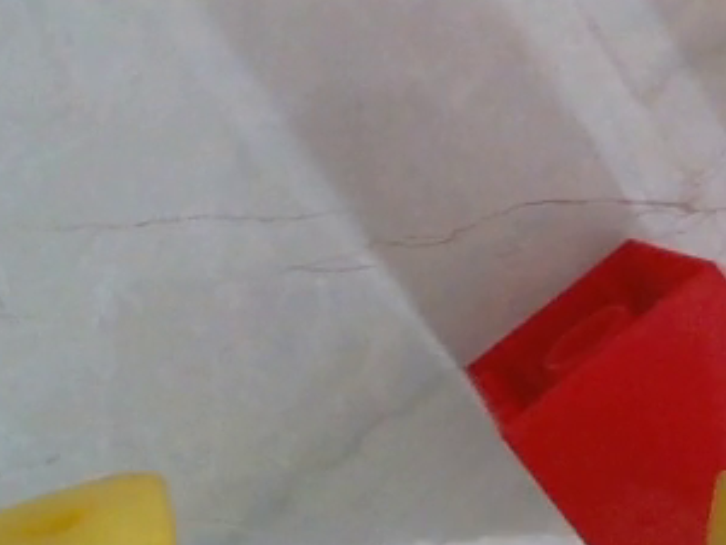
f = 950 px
(1) Depth-wise, which is further back, point (x=268, y=56) or the red brick at (x=664, y=415)?
Solution: point (x=268, y=56)
(2) Give me the range from the camera to point (x=259, y=278). Give it in m. Digits only.
Solution: 0.136
(3) depth from camera for point (x=37, y=39)
Give it in m. Digits only.
Solution: 0.131
